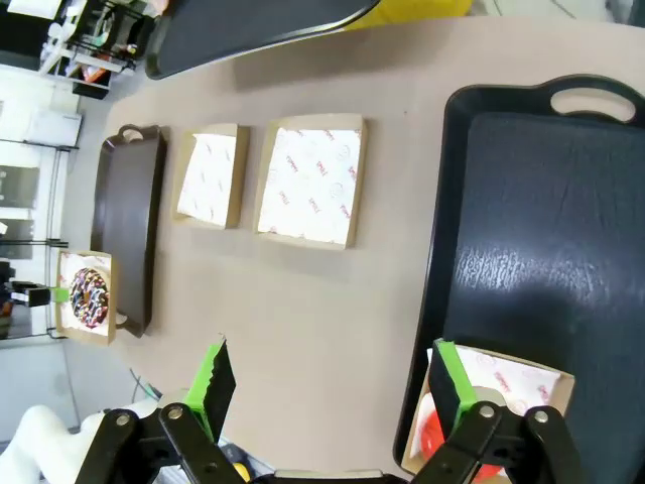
Estimate depth: the black tray at (544, 231). In m, please. Roughly is fine. Number only.
0.29
Which is further into the scene, the spot at pixel (20, 383) or the spot at pixel (238, 73)?
spot at pixel (20, 383)
Compared with the spot at pixel (70, 63), is the spot at pixel (389, 380) farther from the camera?
nope
Taking depth into account, what's the distance between the black tray at (544, 231) and the spot at pixel (438, 162)? In m, please. Roughly is fine. Number only.
0.12
Range to the spot at pixel (86, 55)? In m, please. Roughly is fine. Number only.
2.10
Checking: how far is the spot at pixel (20, 383) from the spot at pixel (238, 73)? In m, please. Roughly is fine. Number only.
4.28
